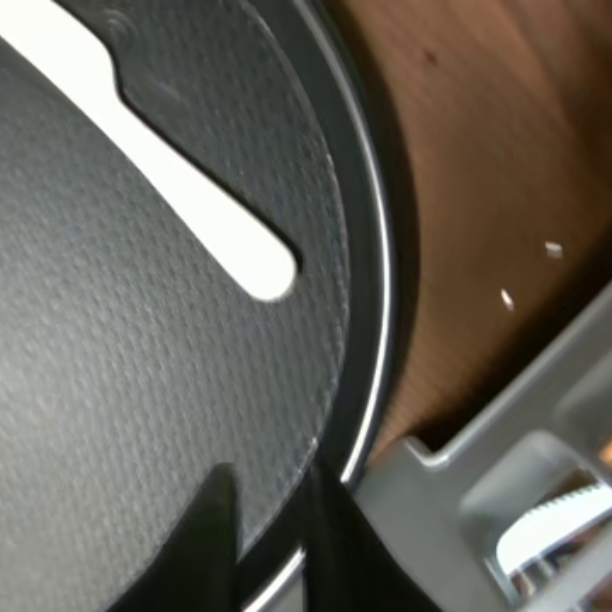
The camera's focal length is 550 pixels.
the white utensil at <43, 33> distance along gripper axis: 152 mm.
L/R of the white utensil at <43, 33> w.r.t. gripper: Left.
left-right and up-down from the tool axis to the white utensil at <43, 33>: Left by 83 mm, up by 78 mm.
